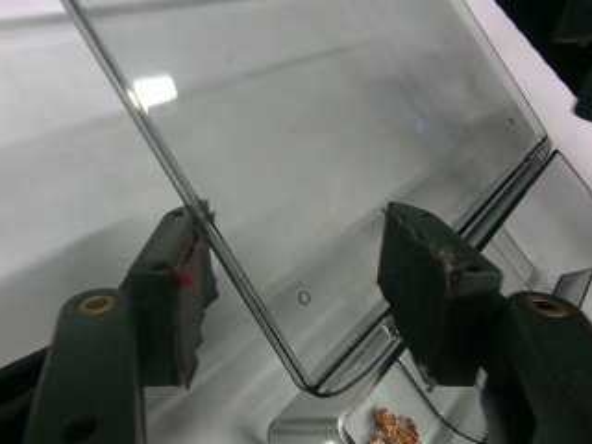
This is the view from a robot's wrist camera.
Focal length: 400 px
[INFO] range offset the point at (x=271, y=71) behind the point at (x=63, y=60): 4.4 cm
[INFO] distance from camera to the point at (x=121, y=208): 12.4 cm
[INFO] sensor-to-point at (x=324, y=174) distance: 17.3 cm
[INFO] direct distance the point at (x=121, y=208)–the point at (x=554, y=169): 19.2 cm
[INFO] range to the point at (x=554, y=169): 19.9 cm
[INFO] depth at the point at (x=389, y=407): 14.3 cm
